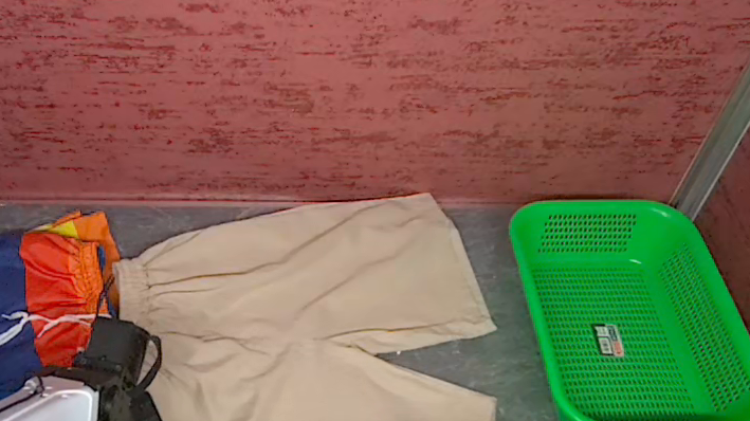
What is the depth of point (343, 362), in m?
1.029
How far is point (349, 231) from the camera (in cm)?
118.7
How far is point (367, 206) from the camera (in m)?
1.222
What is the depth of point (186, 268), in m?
1.134
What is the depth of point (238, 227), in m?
1.181
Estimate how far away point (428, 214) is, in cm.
122.2
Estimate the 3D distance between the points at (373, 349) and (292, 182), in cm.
33.8
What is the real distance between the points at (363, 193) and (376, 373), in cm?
35.2
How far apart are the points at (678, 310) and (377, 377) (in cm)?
44.7
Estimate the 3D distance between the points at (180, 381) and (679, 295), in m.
0.713
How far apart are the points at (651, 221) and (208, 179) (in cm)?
67.8
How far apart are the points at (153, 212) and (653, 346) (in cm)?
77.3
